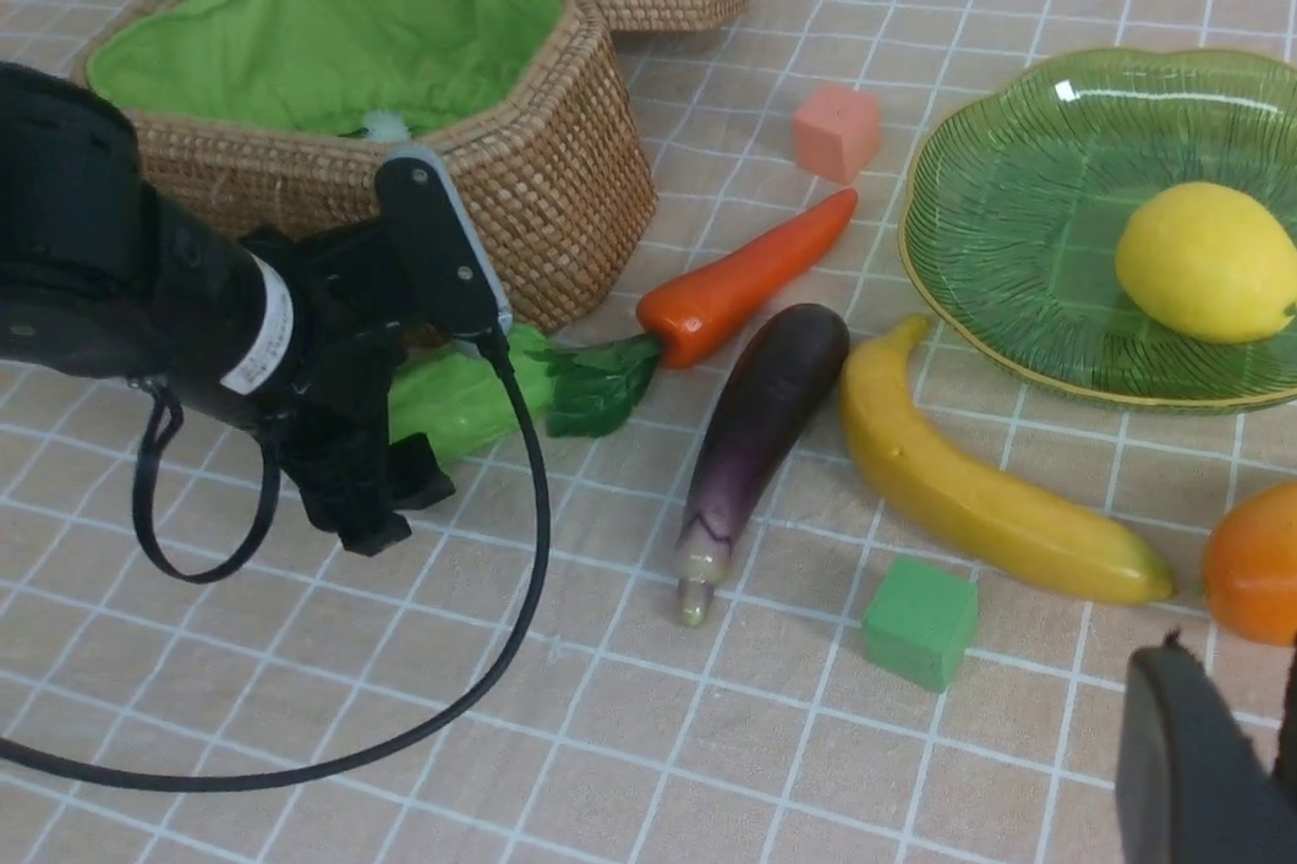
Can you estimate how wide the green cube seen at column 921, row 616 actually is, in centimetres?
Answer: Somewhere near 4.1 cm.
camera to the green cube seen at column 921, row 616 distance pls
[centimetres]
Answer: I'd say 42.8 cm.
